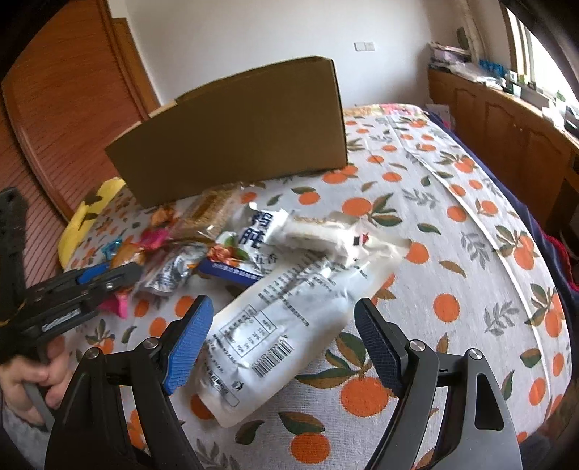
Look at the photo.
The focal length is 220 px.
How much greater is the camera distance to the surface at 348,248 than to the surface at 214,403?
4.9 cm

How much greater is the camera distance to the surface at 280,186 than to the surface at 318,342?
12.3 cm

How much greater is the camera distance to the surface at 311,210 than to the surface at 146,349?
13.4 cm

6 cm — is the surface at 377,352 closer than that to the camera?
nope

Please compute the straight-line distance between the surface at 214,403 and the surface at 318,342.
7.1 cm

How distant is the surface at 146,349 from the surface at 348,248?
12.9 cm

